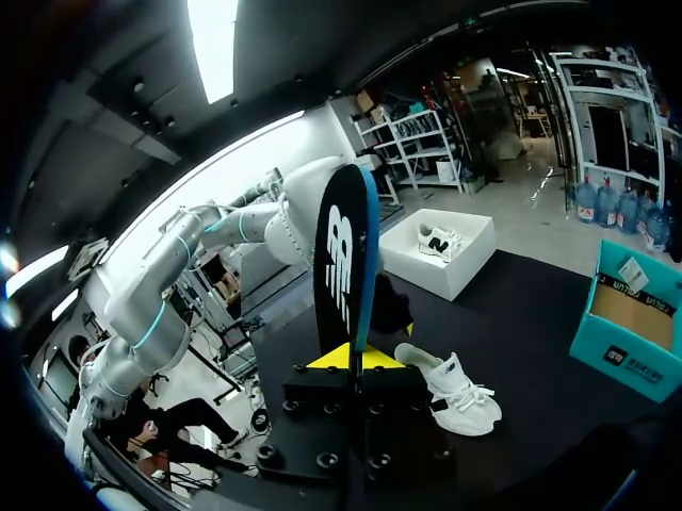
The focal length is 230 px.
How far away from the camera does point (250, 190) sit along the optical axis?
142.0cm

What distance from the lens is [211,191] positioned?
12.180 feet

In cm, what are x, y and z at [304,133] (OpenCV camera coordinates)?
(-116.0, -283.0, 426.0)

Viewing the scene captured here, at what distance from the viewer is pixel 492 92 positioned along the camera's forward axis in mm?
3329

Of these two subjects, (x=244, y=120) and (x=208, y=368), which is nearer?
(x=208, y=368)

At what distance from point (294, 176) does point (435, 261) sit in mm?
707

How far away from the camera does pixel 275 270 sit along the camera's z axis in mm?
1534

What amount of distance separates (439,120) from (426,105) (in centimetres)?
31.4

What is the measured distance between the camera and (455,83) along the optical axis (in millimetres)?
2313

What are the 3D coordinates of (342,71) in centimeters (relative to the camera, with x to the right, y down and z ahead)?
(-29.6, -391.3, 336.7)

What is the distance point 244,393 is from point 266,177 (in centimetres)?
192.3

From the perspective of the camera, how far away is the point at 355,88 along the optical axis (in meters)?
4.043

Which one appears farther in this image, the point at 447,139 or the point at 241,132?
the point at 241,132

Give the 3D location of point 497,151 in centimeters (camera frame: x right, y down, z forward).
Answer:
(305.1, -240.6, 375.0)

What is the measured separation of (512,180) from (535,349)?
11.730 ft

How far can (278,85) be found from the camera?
11.276 ft

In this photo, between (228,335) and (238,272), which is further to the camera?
(238,272)

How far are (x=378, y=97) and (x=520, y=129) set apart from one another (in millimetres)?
4184

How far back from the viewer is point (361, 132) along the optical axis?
4519 mm

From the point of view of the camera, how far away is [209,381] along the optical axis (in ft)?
6.649

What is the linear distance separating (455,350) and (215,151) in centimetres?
499.4

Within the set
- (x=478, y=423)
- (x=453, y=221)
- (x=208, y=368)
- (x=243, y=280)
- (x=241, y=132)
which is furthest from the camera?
(x=241, y=132)

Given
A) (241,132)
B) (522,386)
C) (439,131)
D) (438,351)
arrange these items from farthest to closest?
(241,132)
(439,131)
(438,351)
(522,386)
